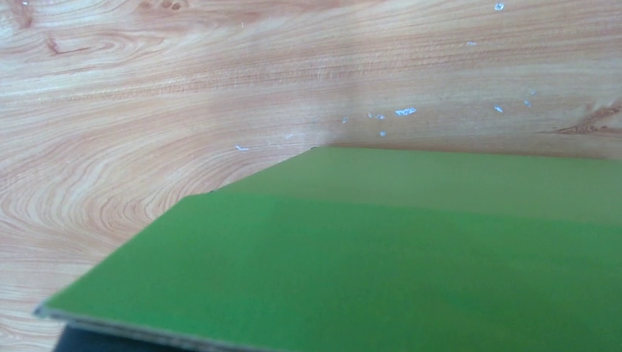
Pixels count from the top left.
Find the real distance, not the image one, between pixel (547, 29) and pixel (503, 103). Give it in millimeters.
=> 31 mm
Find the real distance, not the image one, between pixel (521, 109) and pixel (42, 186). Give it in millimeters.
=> 254 mm
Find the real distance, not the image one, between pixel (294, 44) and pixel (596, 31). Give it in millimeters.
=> 120 mm
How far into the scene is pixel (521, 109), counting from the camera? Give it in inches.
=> 5.1 in
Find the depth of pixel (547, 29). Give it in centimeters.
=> 12.4 cm
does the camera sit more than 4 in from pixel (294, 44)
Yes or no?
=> Yes
